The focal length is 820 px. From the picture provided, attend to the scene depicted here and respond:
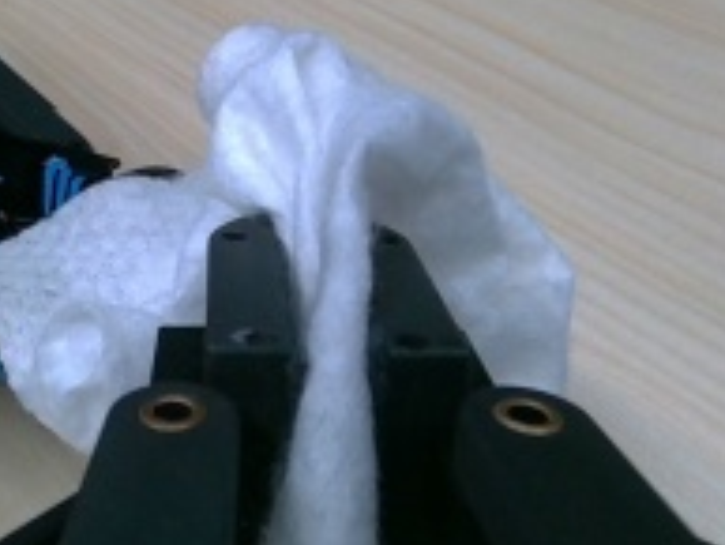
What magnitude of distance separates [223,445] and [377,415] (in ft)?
0.065

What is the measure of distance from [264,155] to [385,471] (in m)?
0.045

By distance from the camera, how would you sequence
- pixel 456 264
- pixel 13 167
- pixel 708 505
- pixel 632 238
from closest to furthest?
pixel 456 264, pixel 13 167, pixel 708 505, pixel 632 238

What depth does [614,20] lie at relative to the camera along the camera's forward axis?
265 millimetres

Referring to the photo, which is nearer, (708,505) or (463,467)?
(463,467)

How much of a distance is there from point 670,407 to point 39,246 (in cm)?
14.0

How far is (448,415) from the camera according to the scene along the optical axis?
7.9cm

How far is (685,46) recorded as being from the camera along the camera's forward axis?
0.258 meters

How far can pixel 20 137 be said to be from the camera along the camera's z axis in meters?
0.152

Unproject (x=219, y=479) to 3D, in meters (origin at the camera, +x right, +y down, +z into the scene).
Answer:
(-0.011, 0.015, 0.061)

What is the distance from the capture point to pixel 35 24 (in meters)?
0.275

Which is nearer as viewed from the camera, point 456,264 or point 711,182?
point 456,264

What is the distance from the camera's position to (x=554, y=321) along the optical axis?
124 mm

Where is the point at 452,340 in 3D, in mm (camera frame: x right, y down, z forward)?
(8, 6, 80)

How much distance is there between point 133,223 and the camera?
108 mm

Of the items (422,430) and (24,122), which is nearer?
(422,430)

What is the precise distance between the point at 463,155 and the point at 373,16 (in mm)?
173

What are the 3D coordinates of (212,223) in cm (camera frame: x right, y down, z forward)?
(-2.0, -0.6, 10.6)

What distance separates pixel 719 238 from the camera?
21.5 cm

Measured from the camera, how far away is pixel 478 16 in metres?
0.269

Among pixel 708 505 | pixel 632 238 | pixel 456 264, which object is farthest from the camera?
pixel 632 238

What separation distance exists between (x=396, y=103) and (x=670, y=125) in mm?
158

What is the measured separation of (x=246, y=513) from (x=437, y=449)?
1.9 centimetres
